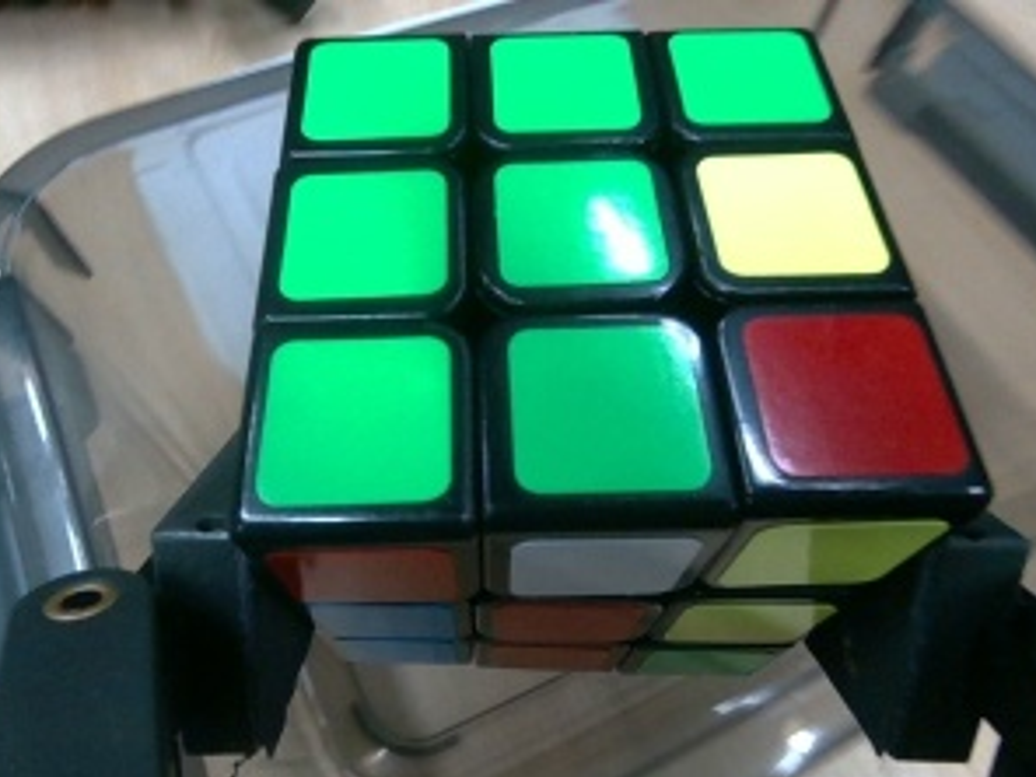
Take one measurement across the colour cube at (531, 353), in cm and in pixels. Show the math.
Real size: about 5.1 cm
Edges: (257, 353), (936, 353)
Size in the image = 936 - 257 = 679 px
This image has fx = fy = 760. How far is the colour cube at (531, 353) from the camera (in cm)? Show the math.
Depth = focal length * real size / size in the image = 760 * 5.1 / 679 = 5.7 cm
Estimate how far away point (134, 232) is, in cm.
30.0
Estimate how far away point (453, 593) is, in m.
0.065
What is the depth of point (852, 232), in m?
0.060
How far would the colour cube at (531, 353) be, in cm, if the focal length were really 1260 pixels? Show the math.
Depth = focal length * real size / size in the image = 1260 * 5.1 / 679 = 9.5 cm
